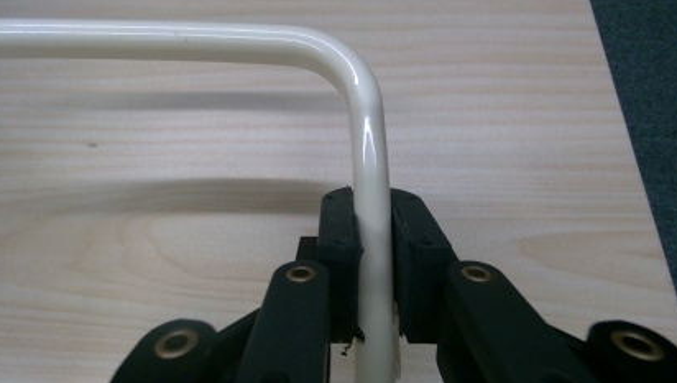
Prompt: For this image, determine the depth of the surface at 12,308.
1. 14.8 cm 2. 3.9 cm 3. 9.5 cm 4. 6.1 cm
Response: 1. 14.8 cm

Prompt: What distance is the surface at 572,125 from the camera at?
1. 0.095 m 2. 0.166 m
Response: 2. 0.166 m

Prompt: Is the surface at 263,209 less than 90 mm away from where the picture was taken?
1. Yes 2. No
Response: 2. No

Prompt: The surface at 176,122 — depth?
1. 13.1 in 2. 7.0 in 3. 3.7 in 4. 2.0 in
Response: 2. 7.0 in

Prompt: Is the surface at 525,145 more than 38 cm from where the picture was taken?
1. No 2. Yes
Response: 1. No

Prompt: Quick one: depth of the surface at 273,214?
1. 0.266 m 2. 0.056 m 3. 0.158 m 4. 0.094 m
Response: 3. 0.158 m

